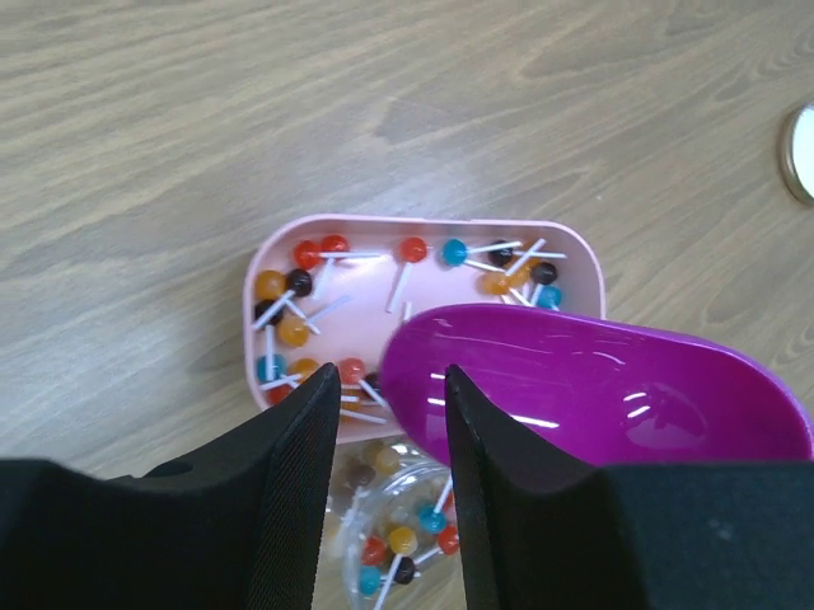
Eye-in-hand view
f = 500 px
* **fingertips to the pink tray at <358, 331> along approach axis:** 3.2 inches
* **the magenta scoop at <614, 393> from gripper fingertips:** 3.0 inches
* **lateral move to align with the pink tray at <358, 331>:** Left by 0.8 inches
